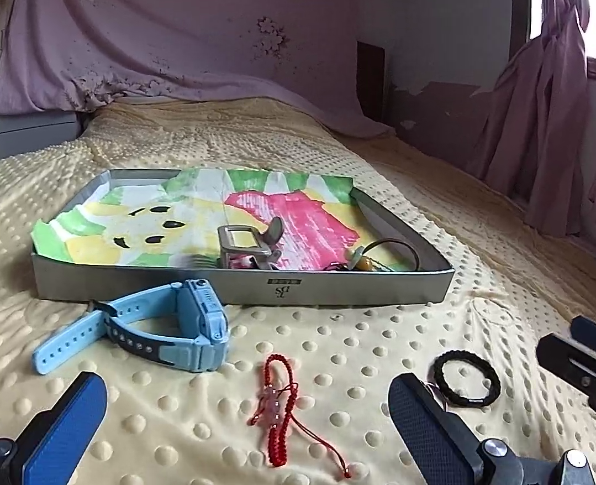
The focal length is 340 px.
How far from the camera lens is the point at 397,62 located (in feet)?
5.42

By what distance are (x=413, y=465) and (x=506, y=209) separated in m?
0.96

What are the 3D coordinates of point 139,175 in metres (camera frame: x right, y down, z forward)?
(-0.203, -0.092, 0.405)

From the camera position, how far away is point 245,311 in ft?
0.76

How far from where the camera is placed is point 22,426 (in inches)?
4.07

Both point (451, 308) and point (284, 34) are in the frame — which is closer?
point (451, 308)

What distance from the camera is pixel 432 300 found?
0.29 m

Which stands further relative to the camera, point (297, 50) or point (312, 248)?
point (297, 50)

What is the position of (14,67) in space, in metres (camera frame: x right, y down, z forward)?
(-1.102, -0.777, 0.891)

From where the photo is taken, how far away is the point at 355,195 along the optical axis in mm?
482

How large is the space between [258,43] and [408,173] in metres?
0.99

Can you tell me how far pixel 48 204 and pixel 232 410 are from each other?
337 millimetres

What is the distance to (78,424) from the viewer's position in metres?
0.07

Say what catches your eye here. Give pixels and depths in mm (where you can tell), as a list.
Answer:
- blue watch (165, 330)
- red cord bracelet (278, 413)
- tray (242, 287): 227 mm

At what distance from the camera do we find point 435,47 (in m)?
1.35

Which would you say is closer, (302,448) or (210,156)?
(302,448)

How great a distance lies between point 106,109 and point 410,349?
1296 millimetres

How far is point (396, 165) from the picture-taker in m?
1.18
